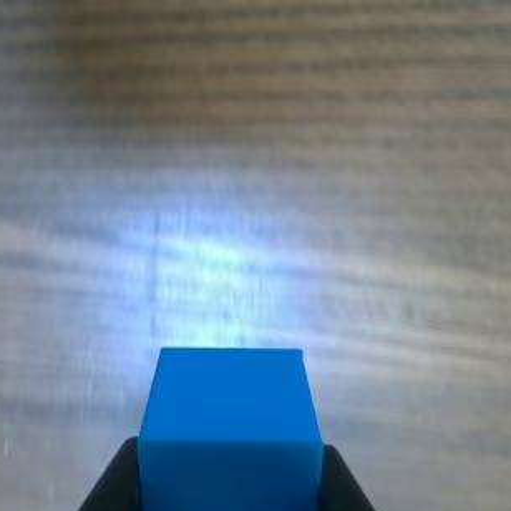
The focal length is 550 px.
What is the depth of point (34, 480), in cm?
23.4
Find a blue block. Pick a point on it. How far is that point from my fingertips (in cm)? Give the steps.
Where the fingertips would meet: pixel (228, 471), depth ≈ 9.9 cm
Blue block: pixel (231, 447), depth ≈ 8.1 cm
Forward = object depth - fingertip depth = 8.1 - 9.9 = -1.8 cm
Right of the fingertips ≈ 0.0 cm
Down from the fingertips ≈ -0.9 cm
Distance = √(forward² + right² + down²) = √((-1.8)² + 0.0² + (-0.9)²) = 2.0 cm
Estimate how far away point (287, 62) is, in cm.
17.7
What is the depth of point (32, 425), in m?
0.223
